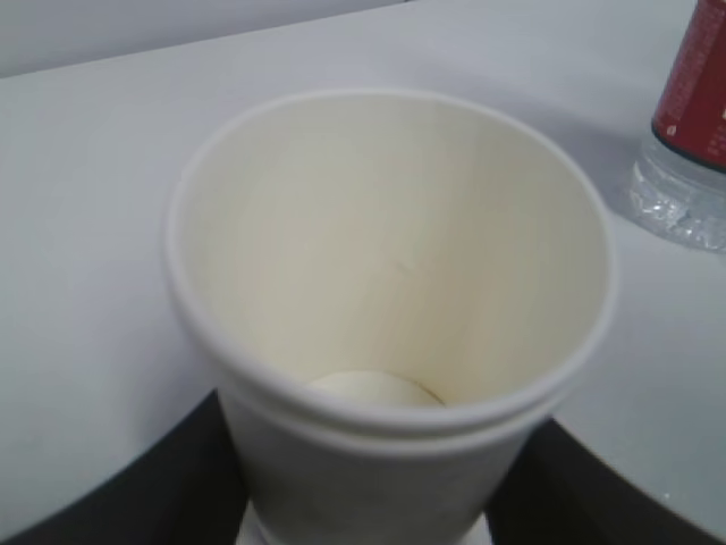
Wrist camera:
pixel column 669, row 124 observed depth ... 21.7 cm.
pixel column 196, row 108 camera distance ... 29.0 cm.
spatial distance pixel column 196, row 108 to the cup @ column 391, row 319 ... 20.1 cm.
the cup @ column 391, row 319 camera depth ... 13.7 cm.
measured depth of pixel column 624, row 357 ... 17.0 cm.
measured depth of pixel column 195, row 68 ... 33.5 cm.
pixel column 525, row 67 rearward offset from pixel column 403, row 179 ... 26.4 cm.
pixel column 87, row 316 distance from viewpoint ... 16.9 cm.
